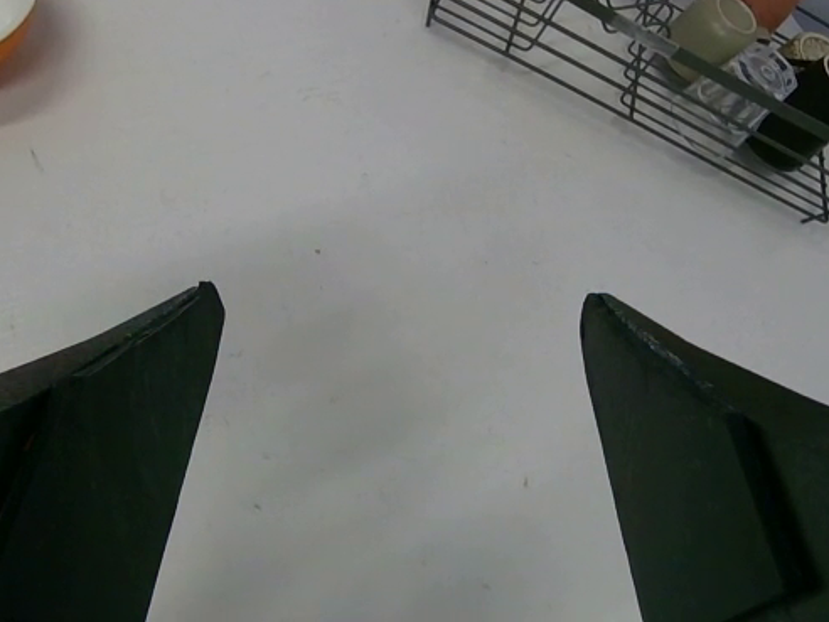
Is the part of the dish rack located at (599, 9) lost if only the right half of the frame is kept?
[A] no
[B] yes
[A]
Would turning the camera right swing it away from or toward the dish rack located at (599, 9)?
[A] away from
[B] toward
[B]
